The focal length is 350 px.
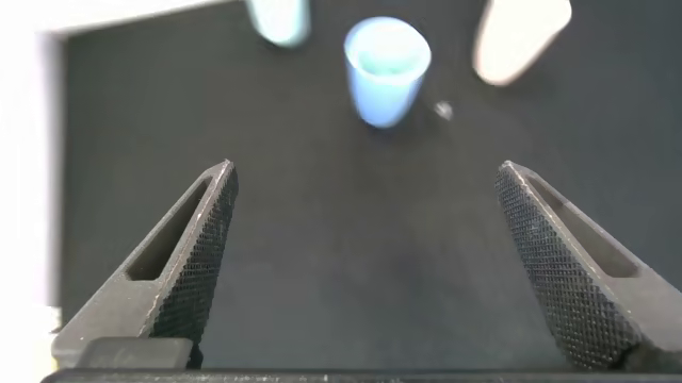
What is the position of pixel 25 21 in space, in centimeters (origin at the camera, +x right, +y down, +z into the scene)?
(-41.9, -22.8, 46.2)

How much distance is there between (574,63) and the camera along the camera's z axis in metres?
0.445

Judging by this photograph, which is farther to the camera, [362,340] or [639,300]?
[362,340]

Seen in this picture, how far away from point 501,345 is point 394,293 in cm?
11.3

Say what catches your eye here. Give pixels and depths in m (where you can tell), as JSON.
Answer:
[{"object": "teal-green cup", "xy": [279, 19], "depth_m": 0.437}, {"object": "light blue cup", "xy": [386, 70]}]

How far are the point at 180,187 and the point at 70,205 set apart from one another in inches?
5.08

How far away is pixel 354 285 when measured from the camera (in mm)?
359

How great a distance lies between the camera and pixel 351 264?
0.366 m

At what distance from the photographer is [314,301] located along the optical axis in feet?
1.165

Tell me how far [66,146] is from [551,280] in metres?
0.514

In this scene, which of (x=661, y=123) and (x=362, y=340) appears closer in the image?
(x=362, y=340)

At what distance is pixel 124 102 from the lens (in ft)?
1.433

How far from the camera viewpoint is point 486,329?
34.1 cm

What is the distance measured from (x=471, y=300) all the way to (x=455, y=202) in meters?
0.105

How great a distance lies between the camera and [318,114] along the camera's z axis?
1.391 feet

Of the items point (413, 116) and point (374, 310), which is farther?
point (413, 116)

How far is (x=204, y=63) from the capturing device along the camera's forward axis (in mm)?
453

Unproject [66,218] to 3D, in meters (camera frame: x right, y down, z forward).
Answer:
(-0.307, 0.033, 0.391)
